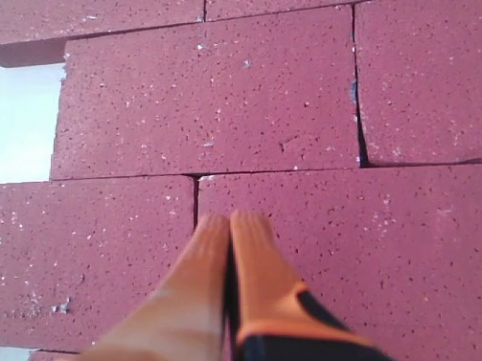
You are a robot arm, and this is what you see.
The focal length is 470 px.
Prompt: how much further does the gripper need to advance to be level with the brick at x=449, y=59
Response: Along where the gripper points, the separation between its tips and the brick at x=449, y=59 is 19.7 centimetres.

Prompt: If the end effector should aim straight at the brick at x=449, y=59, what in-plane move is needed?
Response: The gripper is lined up with the brick at x=449, y=59 once it moves 14.1 centimetres right and 0.3 centimetres up.

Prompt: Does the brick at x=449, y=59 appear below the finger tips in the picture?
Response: No.

